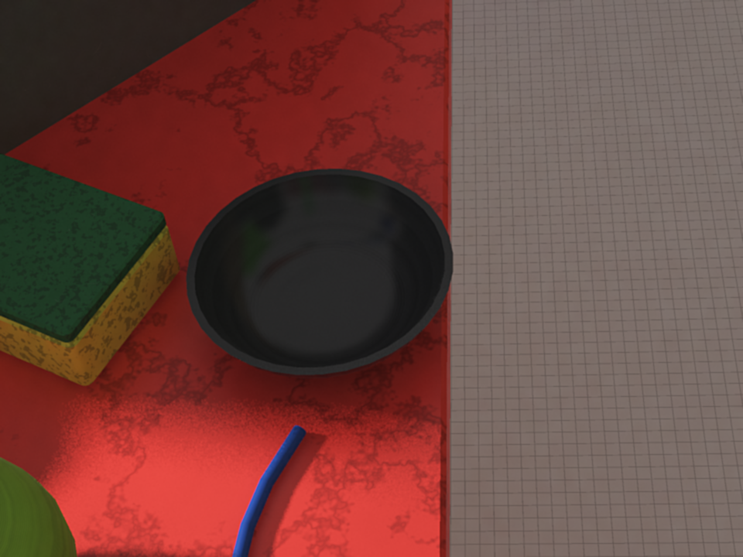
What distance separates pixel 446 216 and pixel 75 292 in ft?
0.477

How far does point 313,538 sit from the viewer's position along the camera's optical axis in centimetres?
45.3

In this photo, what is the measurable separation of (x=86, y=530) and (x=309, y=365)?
0.094 m

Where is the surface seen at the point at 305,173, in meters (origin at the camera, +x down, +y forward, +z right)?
(-0.039, 0.522, -0.025)

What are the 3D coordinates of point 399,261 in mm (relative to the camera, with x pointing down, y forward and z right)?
(-6, 514, 10)

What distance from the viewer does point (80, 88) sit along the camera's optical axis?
0.589 m

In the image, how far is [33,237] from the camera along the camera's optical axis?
1.653 feet

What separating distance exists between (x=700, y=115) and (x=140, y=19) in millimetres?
1125

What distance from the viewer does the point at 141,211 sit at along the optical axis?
50.7cm

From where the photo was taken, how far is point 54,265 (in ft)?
1.622

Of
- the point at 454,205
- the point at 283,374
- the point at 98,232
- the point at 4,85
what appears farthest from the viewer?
the point at 454,205

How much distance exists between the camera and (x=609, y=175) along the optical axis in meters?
1.558

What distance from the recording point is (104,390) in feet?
1.634

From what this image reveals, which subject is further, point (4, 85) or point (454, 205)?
point (454, 205)

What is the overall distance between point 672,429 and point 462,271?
0.944 feet

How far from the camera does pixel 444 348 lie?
49.8 centimetres

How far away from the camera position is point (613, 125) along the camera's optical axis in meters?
1.607

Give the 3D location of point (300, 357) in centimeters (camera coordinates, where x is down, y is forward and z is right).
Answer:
(2.8, 49.4, -2.5)

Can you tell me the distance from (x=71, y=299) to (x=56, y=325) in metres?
0.012

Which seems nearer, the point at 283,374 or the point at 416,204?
the point at 283,374

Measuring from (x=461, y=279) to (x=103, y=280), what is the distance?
1011 millimetres

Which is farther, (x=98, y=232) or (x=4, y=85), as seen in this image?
(x=4, y=85)

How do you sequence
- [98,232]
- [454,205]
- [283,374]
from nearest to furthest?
[283,374]
[98,232]
[454,205]
